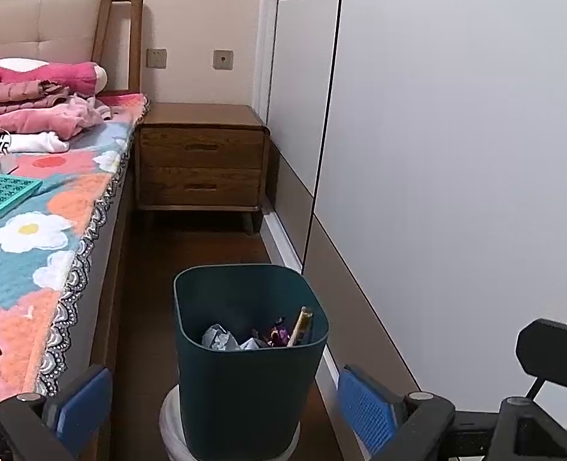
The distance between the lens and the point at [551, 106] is 457 millimeters.
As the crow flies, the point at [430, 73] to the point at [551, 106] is 288 millimeters.
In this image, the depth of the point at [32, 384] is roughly 458 millimeters.
